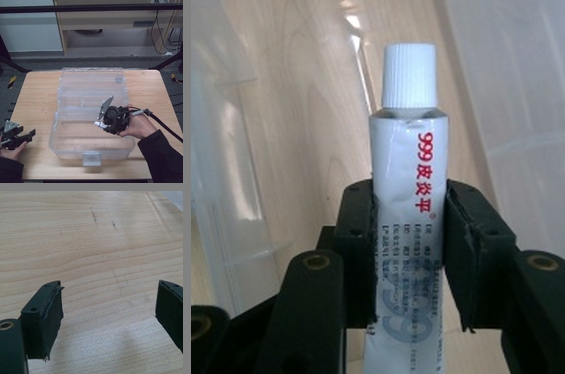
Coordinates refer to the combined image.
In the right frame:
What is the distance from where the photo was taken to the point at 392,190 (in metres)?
0.091

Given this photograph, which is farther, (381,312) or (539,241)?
(539,241)

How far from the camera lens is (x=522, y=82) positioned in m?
0.271

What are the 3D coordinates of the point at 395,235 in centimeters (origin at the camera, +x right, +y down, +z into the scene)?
(0.5, 1.4, 9.4)

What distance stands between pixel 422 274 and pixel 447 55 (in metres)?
0.216

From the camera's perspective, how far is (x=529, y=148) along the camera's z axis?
266 millimetres

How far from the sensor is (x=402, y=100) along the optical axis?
0.090m

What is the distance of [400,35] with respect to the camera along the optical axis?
0.261 m

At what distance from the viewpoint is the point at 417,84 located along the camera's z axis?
9.0 cm

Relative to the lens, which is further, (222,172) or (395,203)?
(222,172)

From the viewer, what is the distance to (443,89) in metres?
0.262

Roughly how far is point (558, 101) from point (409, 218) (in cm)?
24.0

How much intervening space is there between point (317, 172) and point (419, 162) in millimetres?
163

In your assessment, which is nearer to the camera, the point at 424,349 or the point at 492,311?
the point at 492,311

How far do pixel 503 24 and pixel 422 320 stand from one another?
0.260m

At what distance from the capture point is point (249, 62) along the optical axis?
0.800 feet

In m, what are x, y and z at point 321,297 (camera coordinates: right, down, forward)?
(-0.010, 0.020, 0.062)

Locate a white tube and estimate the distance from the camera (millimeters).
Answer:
(408, 203), 92 millimeters
